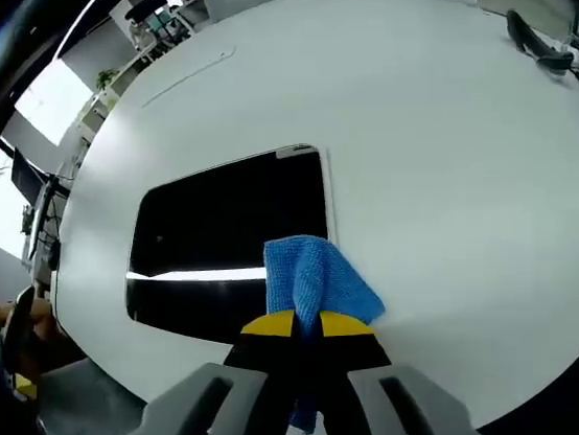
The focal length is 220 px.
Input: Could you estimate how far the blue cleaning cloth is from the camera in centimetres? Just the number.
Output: 10.4
